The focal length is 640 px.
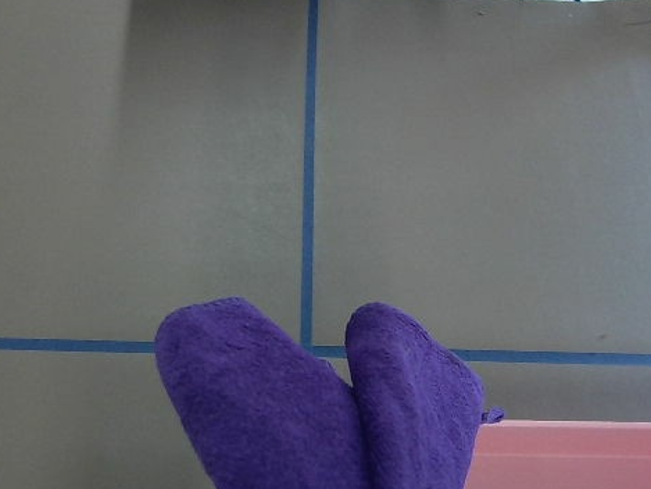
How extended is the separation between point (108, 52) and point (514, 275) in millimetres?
454

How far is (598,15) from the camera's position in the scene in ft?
2.373

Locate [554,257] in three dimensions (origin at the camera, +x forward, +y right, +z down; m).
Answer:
(0.598, 0.209, 0.012)

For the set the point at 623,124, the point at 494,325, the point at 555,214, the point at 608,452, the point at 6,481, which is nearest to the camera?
the point at 6,481

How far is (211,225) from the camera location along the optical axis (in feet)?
1.905

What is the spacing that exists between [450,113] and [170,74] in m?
0.284

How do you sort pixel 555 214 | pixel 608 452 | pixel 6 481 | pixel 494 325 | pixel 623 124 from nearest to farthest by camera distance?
pixel 6 481 → pixel 608 452 → pixel 494 325 → pixel 555 214 → pixel 623 124

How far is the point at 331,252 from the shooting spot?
0.581 metres

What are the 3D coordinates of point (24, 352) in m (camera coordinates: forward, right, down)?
(0.518, -0.250, 0.089)

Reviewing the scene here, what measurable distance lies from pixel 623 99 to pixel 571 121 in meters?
0.066

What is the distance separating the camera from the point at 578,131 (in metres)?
0.658

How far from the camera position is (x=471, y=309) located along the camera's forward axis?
1.870 feet

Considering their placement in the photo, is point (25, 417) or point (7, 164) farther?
point (7, 164)

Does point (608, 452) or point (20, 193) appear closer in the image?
point (608, 452)

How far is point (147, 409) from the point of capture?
50.9 cm

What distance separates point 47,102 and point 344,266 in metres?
0.331

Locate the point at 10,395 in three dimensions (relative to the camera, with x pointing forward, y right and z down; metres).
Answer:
(0.503, -0.255, 0.122)

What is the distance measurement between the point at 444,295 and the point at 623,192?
21.2 cm

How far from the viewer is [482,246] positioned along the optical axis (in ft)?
1.956

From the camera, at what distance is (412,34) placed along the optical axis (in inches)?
27.24

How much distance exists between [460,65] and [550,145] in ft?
0.405

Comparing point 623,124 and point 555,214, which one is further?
point 623,124

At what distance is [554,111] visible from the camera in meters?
0.665
